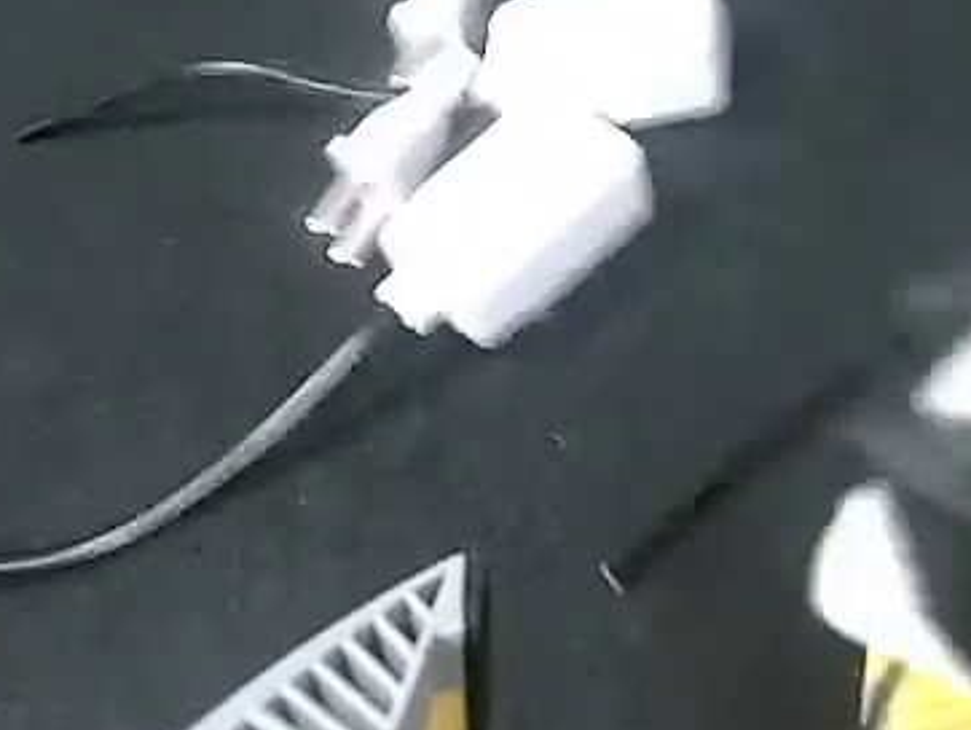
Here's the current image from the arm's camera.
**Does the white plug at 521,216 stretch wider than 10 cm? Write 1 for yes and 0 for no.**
0

